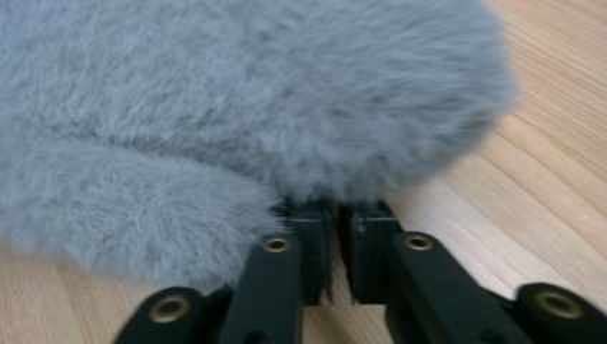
Q1. Estimate how far from the lens the point at (192, 101) is. A rough figure will do. Write numbers in words.
A1. Nine centimetres

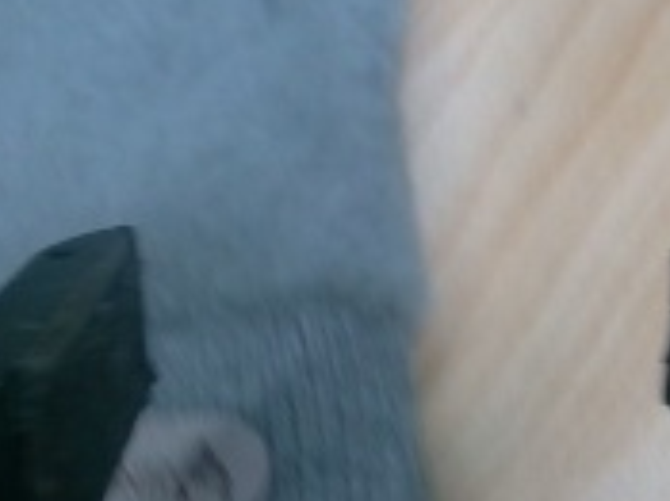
Q2. Estimate how far from the lens the point at (648, 399) is. A rough figure will do. Write numbers in words.
A2. Fifteen centimetres

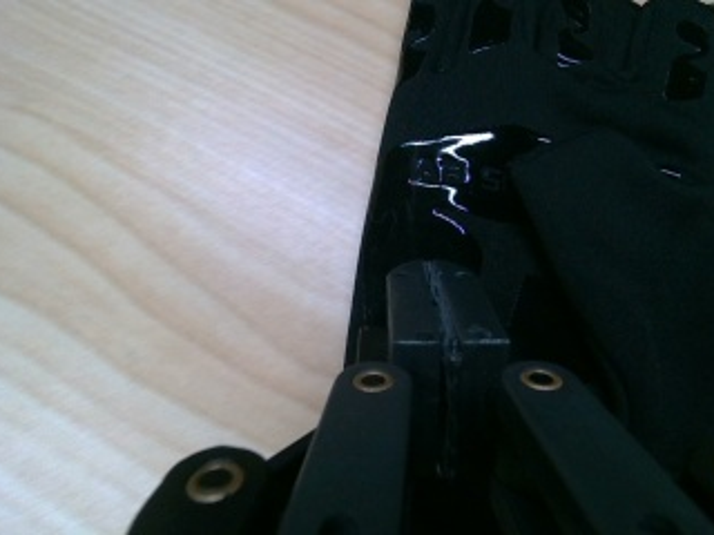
Q3. Estimate how far from the lens the point at (335, 110) is. A rough figure will do. Write numbers in words.
A3. Fifteen centimetres

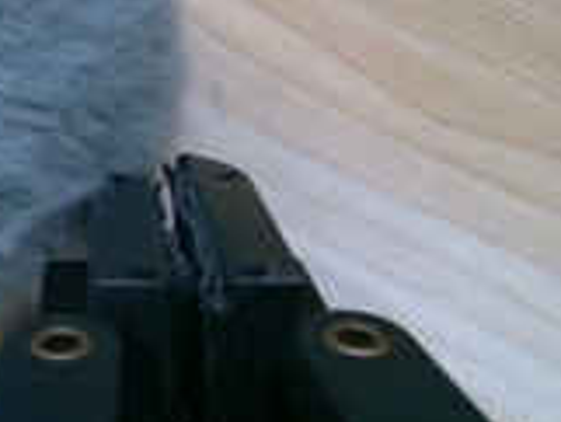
Q4. Estimate how far from the lens the point at (64, 5) is. A rough figure will do. Write numbers in words.
A4. Nine centimetres

